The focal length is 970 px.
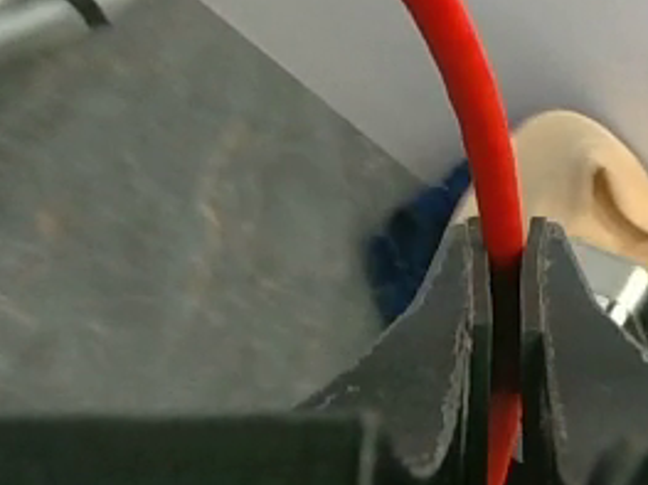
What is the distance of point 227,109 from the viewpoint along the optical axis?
796 millimetres

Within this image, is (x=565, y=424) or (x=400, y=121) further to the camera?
(x=400, y=121)

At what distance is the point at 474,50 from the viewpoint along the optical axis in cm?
10.9

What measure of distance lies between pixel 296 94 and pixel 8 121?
24.0cm

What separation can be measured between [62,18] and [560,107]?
0.390m

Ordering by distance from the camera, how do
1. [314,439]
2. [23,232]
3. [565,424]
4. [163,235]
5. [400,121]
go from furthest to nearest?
[400,121] > [163,235] > [23,232] > [565,424] > [314,439]

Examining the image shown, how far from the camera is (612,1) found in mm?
714

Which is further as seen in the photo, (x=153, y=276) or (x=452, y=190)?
(x=452, y=190)

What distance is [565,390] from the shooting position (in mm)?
81

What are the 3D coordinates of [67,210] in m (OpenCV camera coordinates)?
(-0.165, -0.023, 0.681)

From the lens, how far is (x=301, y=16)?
0.851 metres

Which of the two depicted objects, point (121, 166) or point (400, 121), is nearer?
point (121, 166)

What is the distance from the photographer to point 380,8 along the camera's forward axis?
810 mm

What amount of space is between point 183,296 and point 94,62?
20.3 cm

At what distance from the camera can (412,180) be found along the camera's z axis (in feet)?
2.781

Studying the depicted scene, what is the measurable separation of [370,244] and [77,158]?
0.724 ft

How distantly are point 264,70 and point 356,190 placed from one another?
0.438 feet

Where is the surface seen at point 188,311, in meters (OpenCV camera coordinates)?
(-0.086, 0.044, 0.678)

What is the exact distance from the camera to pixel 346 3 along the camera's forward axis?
2.703 ft

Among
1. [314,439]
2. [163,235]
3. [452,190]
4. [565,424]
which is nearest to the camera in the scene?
[314,439]

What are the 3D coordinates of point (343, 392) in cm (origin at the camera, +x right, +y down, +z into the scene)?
(0.2, 1.3, 8.7)

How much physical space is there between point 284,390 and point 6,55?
0.960 feet

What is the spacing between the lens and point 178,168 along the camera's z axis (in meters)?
0.740
